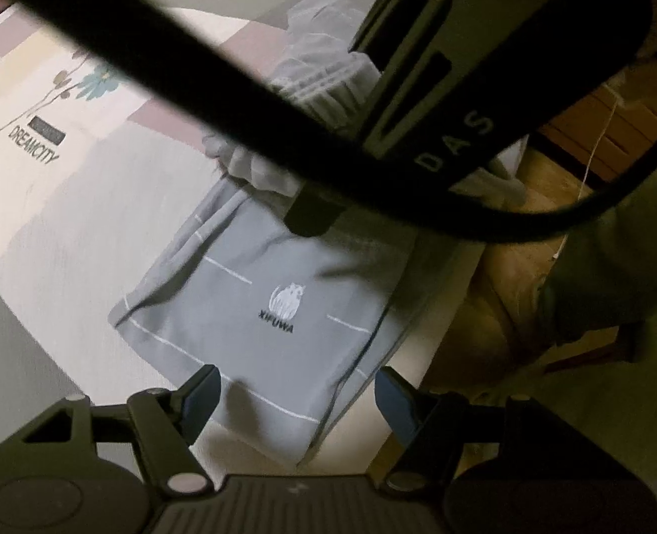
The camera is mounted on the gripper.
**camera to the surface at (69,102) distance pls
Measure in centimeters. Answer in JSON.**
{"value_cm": 28.0}

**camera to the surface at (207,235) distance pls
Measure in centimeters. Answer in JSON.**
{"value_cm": 21.6}

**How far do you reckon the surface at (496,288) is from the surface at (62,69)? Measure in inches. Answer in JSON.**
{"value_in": 30.3}

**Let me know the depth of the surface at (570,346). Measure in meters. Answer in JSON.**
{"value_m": 0.597}

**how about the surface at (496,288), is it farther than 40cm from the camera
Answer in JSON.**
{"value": true}

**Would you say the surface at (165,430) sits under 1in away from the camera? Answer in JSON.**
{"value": false}

